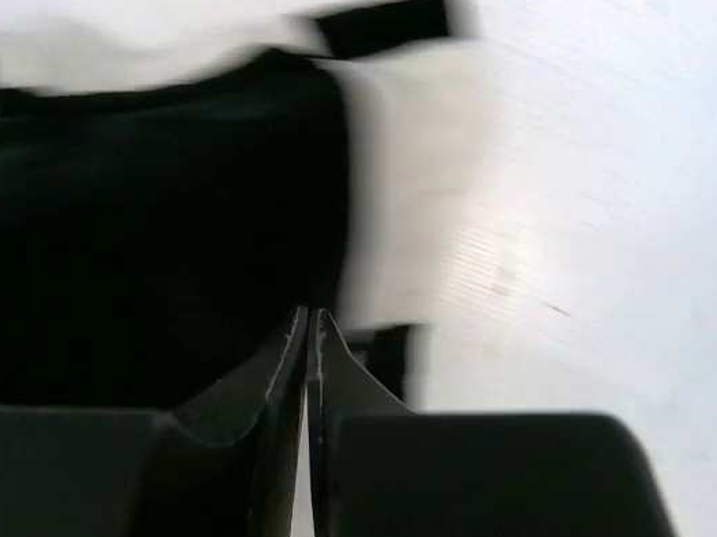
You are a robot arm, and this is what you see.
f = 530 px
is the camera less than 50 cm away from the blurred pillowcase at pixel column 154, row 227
Yes.
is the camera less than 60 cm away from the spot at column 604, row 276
Yes.
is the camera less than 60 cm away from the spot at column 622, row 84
Yes.
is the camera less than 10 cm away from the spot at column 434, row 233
No.
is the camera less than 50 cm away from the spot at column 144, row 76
Yes.
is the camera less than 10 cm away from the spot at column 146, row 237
No.
